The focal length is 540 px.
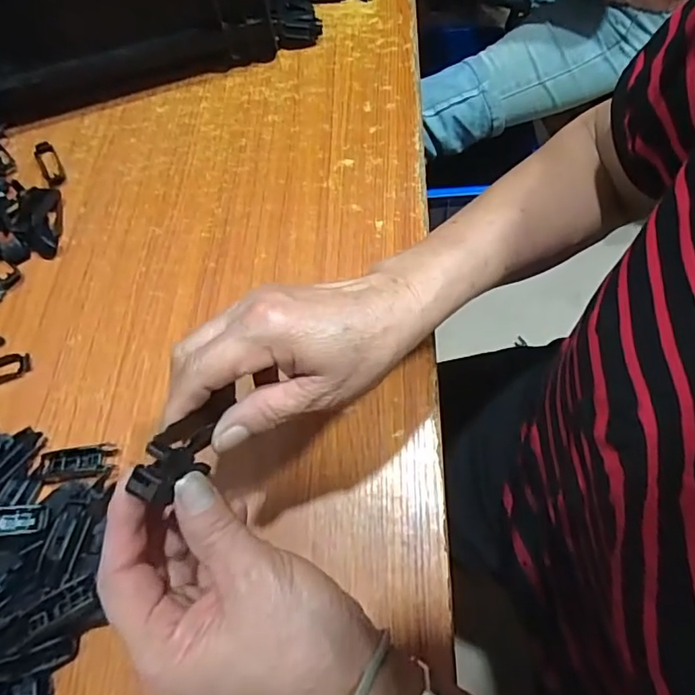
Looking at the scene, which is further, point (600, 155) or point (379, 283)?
point (600, 155)

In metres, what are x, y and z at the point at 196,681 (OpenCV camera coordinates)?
(-0.058, 0.129, 0.242)

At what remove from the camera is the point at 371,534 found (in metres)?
0.369

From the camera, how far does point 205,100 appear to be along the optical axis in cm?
53.0

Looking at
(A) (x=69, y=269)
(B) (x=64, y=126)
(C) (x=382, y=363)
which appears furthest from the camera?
(B) (x=64, y=126)

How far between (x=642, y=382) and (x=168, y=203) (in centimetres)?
41.1

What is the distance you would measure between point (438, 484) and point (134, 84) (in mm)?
487

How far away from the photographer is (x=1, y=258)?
47.3 centimetres

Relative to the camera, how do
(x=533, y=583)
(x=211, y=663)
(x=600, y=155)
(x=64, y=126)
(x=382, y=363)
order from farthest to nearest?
(x=64, y=126), (x=533, y=583), (x=600, y=155), (x=382, y=363), (x=211, y=663)

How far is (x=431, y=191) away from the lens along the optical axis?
2.619ft

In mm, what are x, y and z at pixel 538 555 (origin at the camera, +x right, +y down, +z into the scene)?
(139, 147, 402)

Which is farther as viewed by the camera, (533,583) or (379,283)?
(533,583)

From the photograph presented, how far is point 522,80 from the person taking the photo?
673mm

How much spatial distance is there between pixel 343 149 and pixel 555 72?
0.383 m

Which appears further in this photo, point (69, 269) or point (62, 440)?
point (69, 269)

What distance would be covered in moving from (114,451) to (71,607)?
94 mm

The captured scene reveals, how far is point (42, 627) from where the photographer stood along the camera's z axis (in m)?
0.340

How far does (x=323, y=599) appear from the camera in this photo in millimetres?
255

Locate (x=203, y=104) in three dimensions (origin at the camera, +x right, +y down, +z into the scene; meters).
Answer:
(-0.146, -0.247, 0.529)

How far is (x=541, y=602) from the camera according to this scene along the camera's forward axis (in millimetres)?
405

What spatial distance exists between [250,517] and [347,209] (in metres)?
0.254

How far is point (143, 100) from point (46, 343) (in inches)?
10.31

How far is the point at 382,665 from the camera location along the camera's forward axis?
252mm
